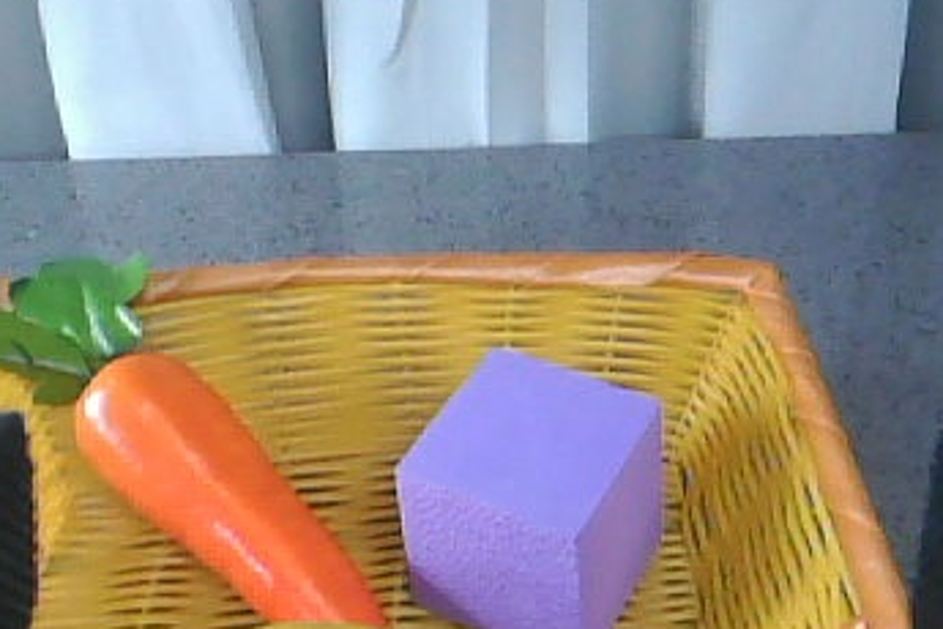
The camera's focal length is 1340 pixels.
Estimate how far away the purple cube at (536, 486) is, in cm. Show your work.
Actual size ≈ 8.3 cm
Opposite edges: (474, 625), (587, 376)
Size in the image = √((587 − 474)² + (625 − 376)²) = 273 px
Depth = focal length × actual size ÷ size in the image = 1340 × 8.3 ÷ 273 = 40.7 cm
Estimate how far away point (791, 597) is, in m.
0.388
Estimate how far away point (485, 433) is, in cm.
40.4
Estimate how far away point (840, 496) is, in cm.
38.5
